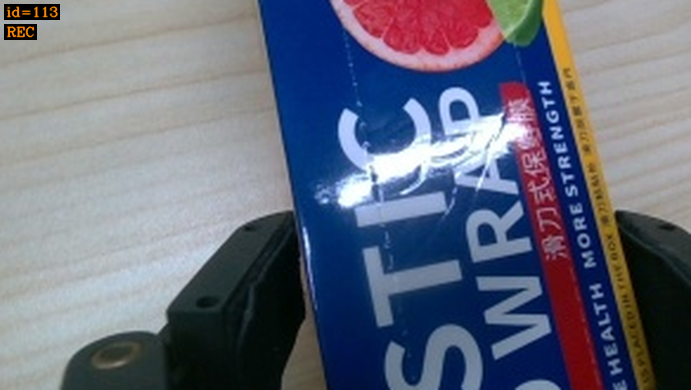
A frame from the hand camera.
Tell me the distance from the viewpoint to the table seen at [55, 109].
12 cm
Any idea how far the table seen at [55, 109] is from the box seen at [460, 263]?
10 cm
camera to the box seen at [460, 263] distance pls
8 cm
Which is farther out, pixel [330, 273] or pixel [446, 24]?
pixel [446, 24]
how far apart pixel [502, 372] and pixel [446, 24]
6 cm
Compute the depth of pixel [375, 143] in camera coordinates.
7 cm
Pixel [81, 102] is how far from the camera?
13 cm
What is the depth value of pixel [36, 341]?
11 cm
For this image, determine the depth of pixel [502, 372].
8 cm
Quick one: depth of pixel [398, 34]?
8 cm
